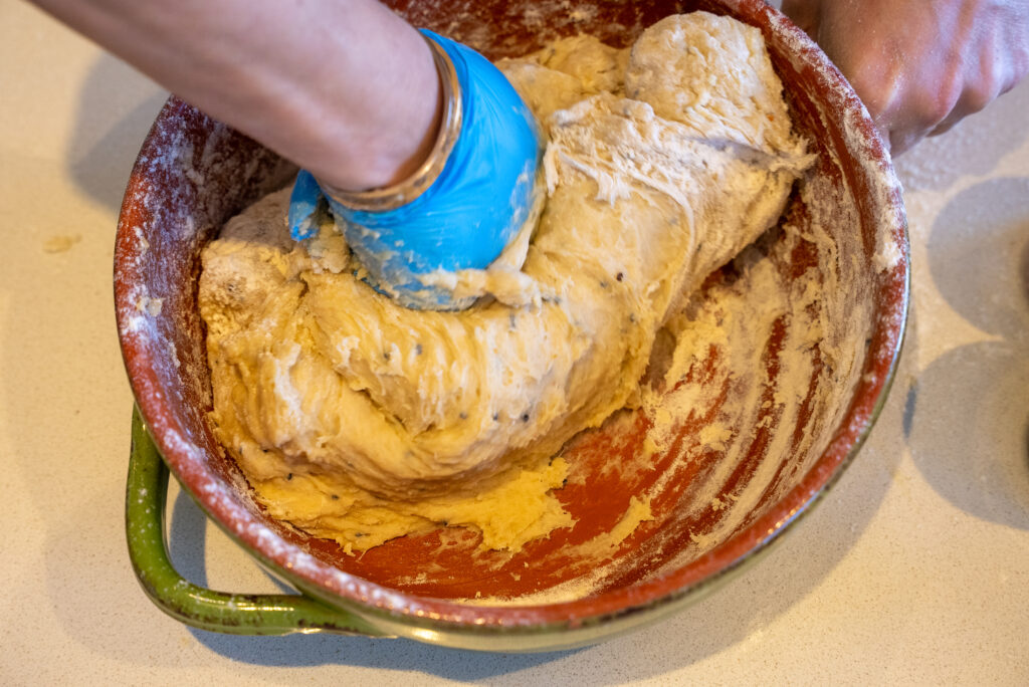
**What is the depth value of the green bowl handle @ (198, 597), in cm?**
40.2 centimetres

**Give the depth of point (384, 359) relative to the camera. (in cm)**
43.8 centimetres

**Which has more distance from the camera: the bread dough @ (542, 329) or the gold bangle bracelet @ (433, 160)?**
the bread dough

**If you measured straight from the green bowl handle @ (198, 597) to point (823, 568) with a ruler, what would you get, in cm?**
29.4 centimetres

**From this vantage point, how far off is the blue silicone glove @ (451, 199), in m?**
0.407 metres

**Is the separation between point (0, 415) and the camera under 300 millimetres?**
nope

